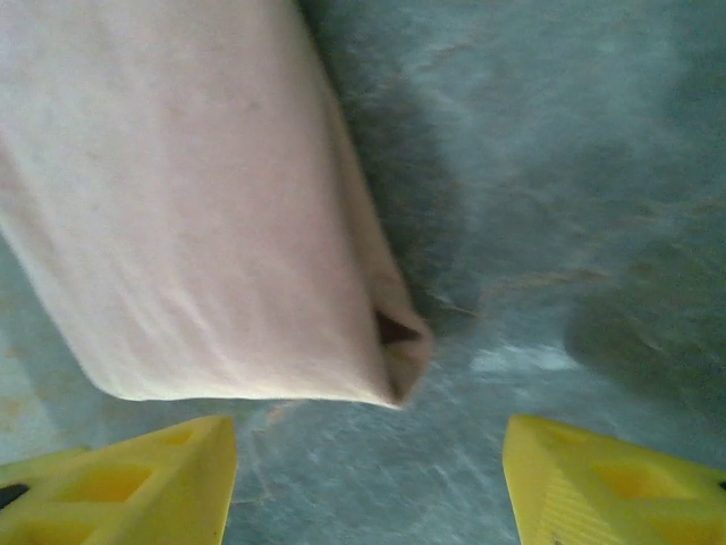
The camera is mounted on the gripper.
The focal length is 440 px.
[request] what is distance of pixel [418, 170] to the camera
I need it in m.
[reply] 0.108 metres.
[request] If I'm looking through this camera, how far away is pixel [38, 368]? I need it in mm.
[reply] That's 497 millimetres.
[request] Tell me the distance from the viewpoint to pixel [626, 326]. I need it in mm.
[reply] Looks like 91 millimetres.
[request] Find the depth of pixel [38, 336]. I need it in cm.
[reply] 43.5 centimetres, roughly.
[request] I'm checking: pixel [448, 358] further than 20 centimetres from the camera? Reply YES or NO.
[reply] NO
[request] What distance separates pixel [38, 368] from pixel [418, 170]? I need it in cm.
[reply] About 56.4 centimetres.
